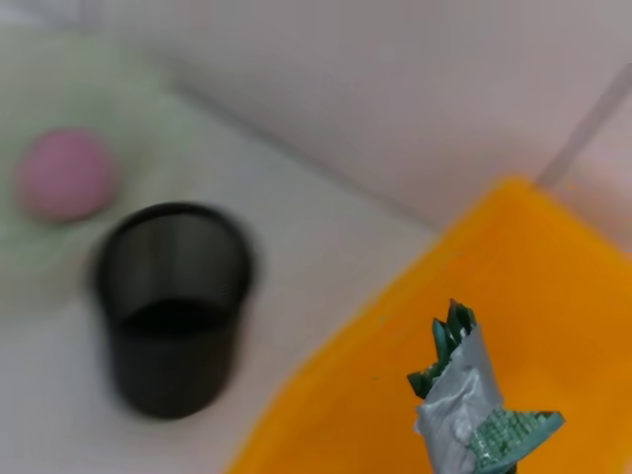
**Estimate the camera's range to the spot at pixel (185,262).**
approximately 34.6 centimetres

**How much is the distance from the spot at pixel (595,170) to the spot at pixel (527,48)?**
approximately 9.1 centimetres

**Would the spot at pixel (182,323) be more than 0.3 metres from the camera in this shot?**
yes

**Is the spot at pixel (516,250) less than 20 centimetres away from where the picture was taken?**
no

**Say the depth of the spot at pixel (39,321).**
approximately 38.1 centimetres

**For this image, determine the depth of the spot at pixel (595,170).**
approximately 37.7 centimetres

